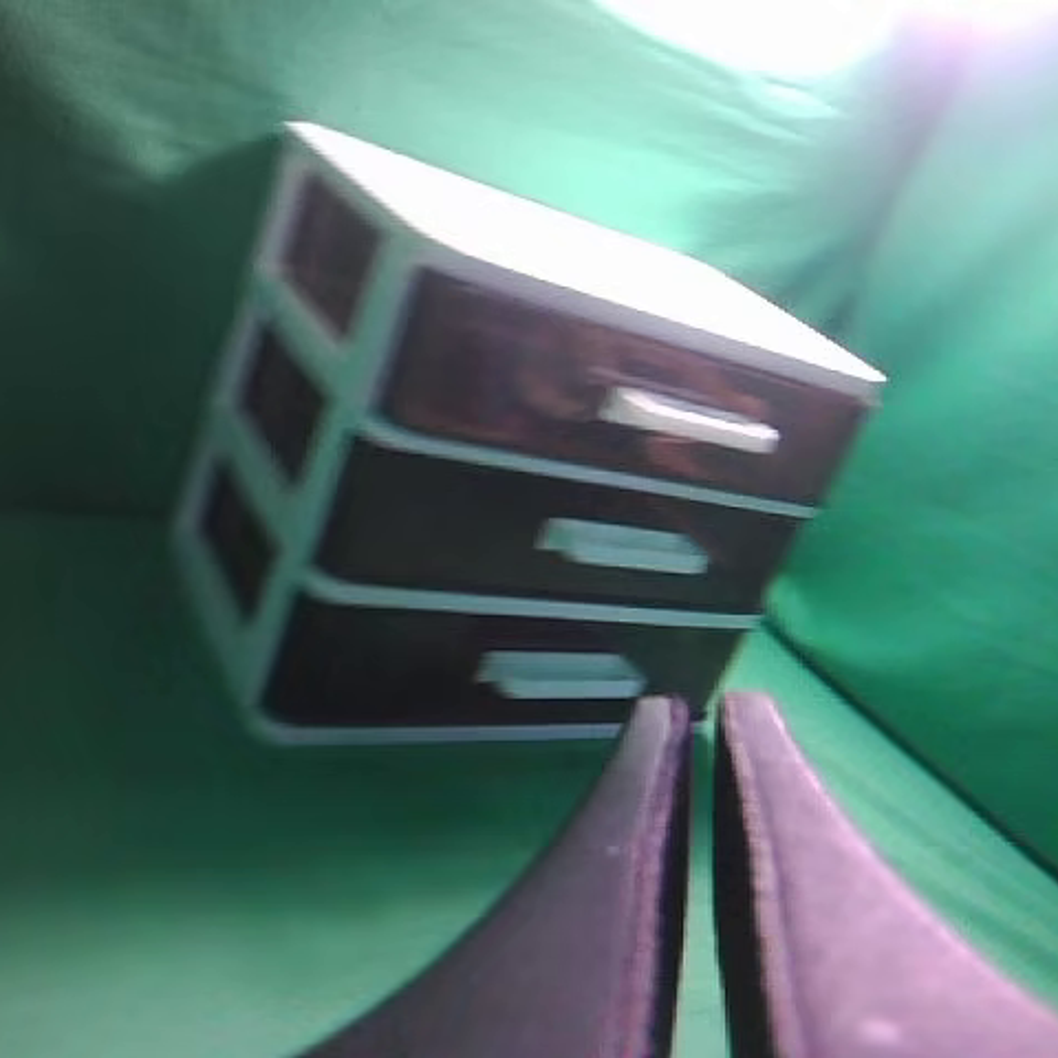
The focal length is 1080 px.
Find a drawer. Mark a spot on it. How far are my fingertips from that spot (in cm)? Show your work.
Where the fingertips would meet: pixel (710, 778), depth ~ 12.0 cm
Drawer: pixel (514, 380), depth ~ 56.7 cm
Ahead = object depth - fingertip depth = 56.7 - 12.0 = 44.7 cm
Right of the fingertips ~ -9.4 cm
Down from the fingertips ~ -9.1 cm
Straight-line distance = sqrt(ahead**2 + right**2 + down**2) = sqrt(44.7**2 + (-9.4)**2 + (-9.1)**2) = 46.6 cm
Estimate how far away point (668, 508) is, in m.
0.670
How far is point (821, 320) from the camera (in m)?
0.977
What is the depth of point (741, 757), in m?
0.101
